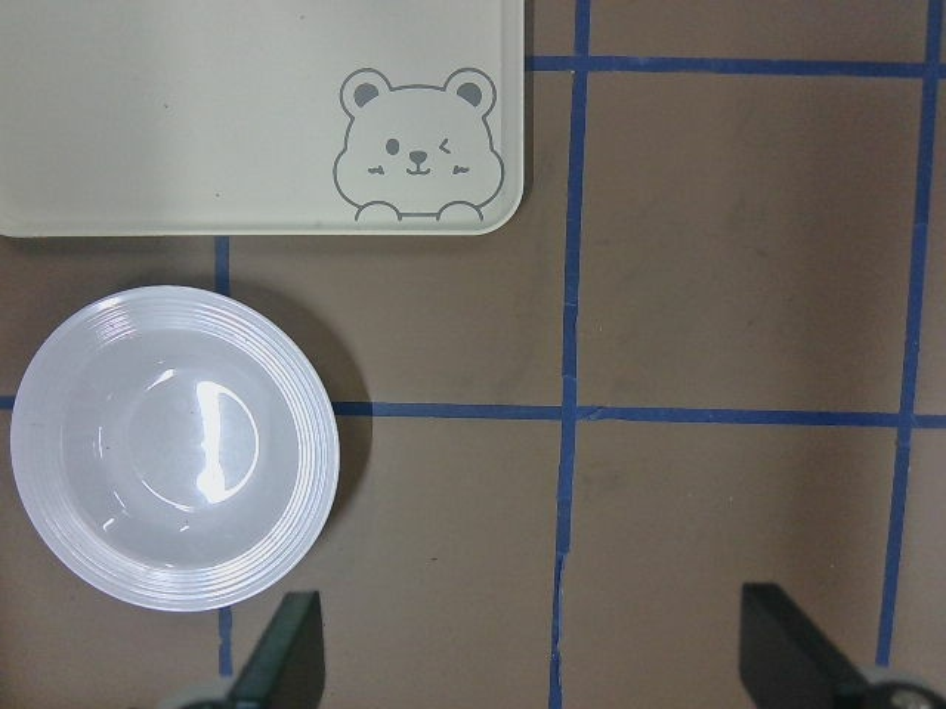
Q: Along the gripper's axis, how far is the plate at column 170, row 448 ahead of the jaws?
A: 32.6 centimetres.
Q: How far laterally do the gripper fingers have to travel to be aligned with the plate?
A: 23.1 centimetres left.
